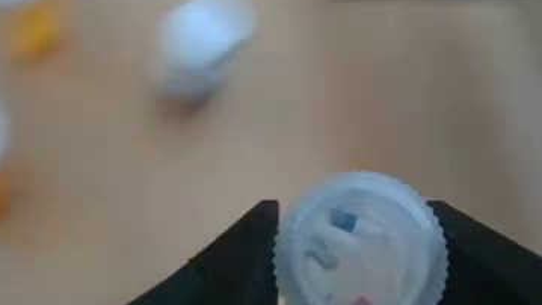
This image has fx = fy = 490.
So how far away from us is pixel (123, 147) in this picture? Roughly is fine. 11 in
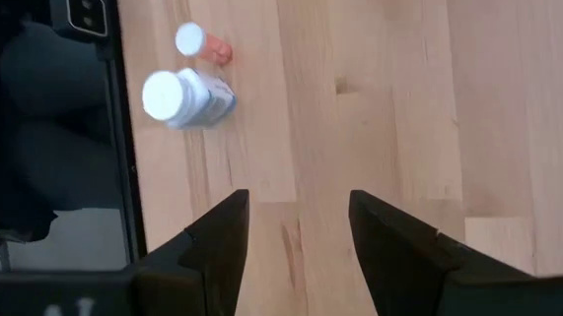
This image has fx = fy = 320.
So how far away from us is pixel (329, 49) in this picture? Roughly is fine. 11 in
